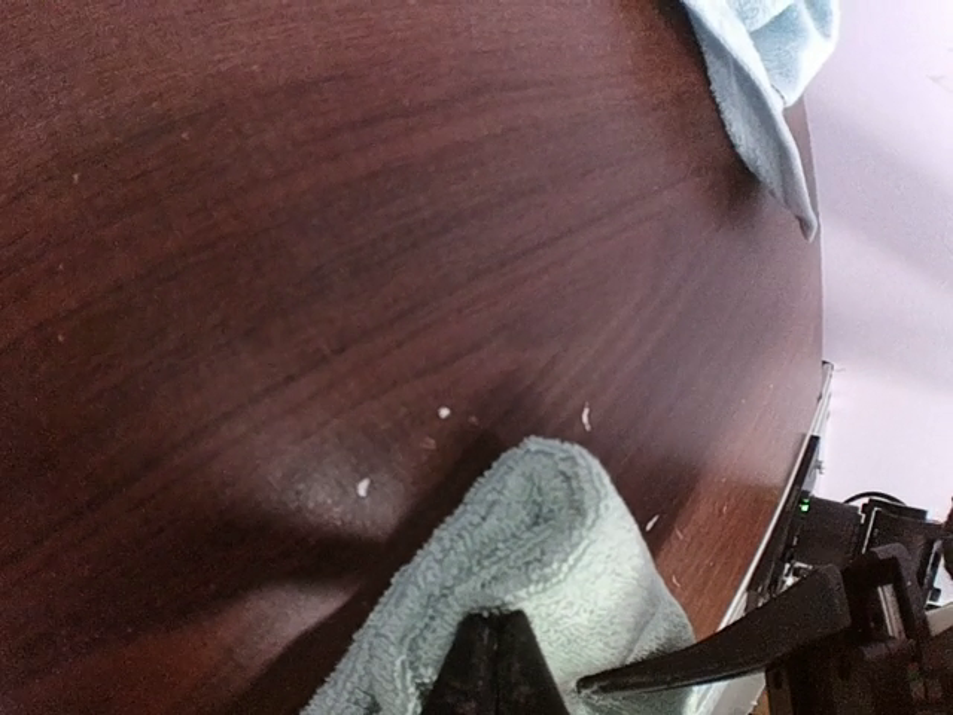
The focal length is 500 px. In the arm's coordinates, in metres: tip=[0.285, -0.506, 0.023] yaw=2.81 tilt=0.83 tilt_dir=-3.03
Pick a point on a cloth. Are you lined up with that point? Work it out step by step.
Cloth: at (541, 539)
Going straight down, the gripper lands at: (447, 604)
Offset right in the image ≈ 0.011 m
Offset up in the image ≈ 0.018 m
Image right, in the arm's axes = (cos(yaw), sin(yaw)) = (cos(2.81), sin(2.81)) = (-0.946, 0.326)
Image up, in the arm's axes = (-sin(yaw), cos(yaw)) = (-0.326, -0.946)
Move = offset right · image right + offset up · image up = 0.011 · (-0.946, 0.326) + 0.018 · (-0.326, -0.946) = (-0.016, -0.013) m
Target = tip + move = (0.285, -0.506) + (-0.016, -0.013) = (0.269, -0.519) m
Distance to move = √((-0.016)² + (-0.013)²) = 0.021 m
Lined up (within 0.02 m)? 0.021 ≥ 0.02, so no
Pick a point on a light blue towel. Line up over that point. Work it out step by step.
Light blue towel: at (766, 48)
Going straight down, the gripper lands at: (447, 604)
Offset right in the image ≈ 0.163 m
Offset up in the image ≈ 0.195 m
Image right, in the arm's axes = (cos(yaw), sin(yaw)) = (cos(2.81), sin(2.81)) = (-0.946, 0.326)
Image up, in the arm's axes = (-sin(yaw), cos(yaw)) = (-0.326, -0.946)
Move = offset right · image right + offset up · image up = 0.163 · (-0.946, 0.326) + 0.195 · (-0.326, -0.946) = (-0.218, -0.131) m
Target = tip + move = (0.285, -0.506) + (-0.218, -0.131) = (0.067, -0.637) m
Distance to move = √((-0.218)² + (-0.131)²) = 0.254 m
Lined up before moving (within 0.02 m)? 0.254 ≥ 0.02, so no
